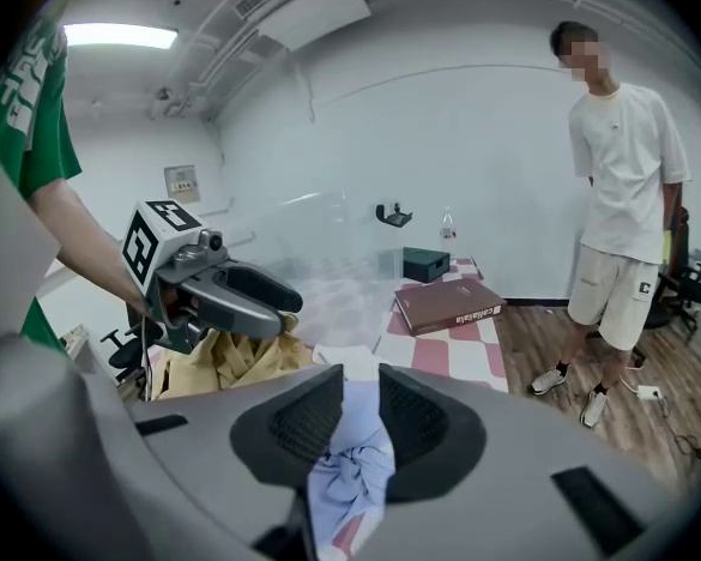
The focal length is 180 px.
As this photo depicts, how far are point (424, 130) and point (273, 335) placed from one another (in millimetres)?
1731

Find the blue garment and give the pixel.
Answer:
(350, 477)

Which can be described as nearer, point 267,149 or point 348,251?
point 348,251

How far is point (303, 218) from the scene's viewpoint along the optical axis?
23.4cm

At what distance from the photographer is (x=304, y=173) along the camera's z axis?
174.3 cm

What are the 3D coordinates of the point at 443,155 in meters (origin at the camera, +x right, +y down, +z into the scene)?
(0.738, -1.005, 1.165)

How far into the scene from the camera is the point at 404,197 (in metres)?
1.453

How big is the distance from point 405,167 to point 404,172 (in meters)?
0.042

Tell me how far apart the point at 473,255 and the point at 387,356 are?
150.7 cm

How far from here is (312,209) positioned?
0.220 m

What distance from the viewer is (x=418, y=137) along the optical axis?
1182 mm

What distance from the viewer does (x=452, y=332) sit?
0.344m

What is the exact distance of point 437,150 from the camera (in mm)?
1167

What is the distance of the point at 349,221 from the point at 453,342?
0.302 m

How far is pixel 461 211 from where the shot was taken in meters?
1.291

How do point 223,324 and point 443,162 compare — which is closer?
point 223,324

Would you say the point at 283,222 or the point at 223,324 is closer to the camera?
the point at 223,324

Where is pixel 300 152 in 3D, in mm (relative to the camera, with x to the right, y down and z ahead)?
(-551, -1357, 1665)
